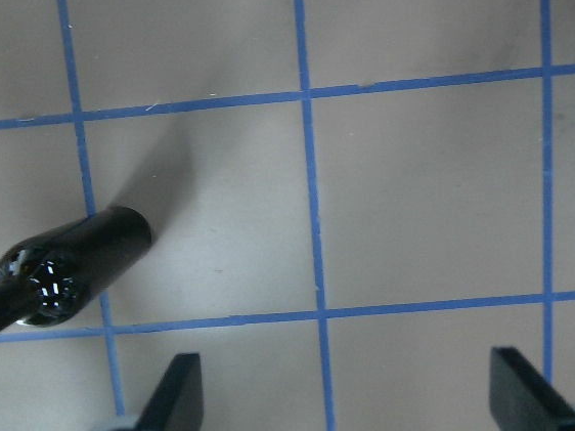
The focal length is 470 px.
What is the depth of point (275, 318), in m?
0.521
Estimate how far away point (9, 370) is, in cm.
53.8
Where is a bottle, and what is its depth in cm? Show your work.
Position in the image: (57, 269)
Opposite edges: (44, 233), (74, 314)
Size in pixels = sqrt((74 - 44)^2 + (314 - 233)^2) = 86 px
Actual size ≈ 7.0 cm
Depth = focal length * actual size / size in pixels = 470 * 7.0 / 86 = 38.3 cm
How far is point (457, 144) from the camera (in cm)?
48.9
